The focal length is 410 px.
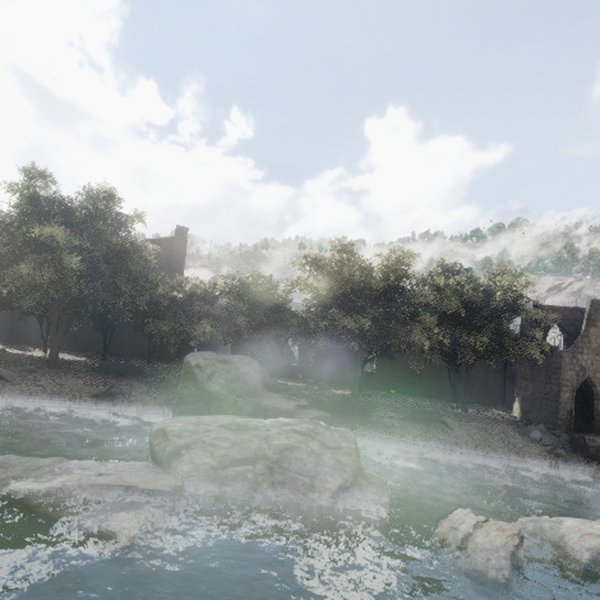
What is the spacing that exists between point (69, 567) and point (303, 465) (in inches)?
291

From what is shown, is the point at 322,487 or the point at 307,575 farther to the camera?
the point at 322,487

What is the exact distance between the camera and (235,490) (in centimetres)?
1266

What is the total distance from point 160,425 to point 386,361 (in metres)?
32.6

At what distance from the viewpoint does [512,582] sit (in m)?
10.9

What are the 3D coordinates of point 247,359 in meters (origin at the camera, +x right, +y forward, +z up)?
(-3.46, 26.28, -3.96)

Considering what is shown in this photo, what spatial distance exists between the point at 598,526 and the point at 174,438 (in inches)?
587

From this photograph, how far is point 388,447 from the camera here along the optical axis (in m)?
23.7

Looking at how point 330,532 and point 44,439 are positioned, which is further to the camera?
point 44,439

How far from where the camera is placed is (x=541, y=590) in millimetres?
11567

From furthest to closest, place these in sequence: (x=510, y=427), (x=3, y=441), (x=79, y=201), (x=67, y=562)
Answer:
(x=510, y=427), (x=79, y=201), (x=3, y=441), (x=67, y=562)

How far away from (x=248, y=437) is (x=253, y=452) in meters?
0.63

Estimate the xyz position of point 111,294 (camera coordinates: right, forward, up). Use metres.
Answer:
(-13.15, 28.26, 0.28)

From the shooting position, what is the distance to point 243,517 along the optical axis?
12312mm

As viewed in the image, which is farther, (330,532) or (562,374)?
(562,374)

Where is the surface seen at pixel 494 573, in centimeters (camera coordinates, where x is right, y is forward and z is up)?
(523, 1075, -741)

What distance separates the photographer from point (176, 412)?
21862mm

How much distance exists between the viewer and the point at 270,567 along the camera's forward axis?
36.5ft

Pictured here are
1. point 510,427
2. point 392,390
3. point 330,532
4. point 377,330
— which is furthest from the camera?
point 392,390

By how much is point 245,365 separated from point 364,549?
15.1m

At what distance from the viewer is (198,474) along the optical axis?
12.8 m

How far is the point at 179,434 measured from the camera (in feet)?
45.9

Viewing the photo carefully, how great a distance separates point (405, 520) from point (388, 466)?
552 centimetres
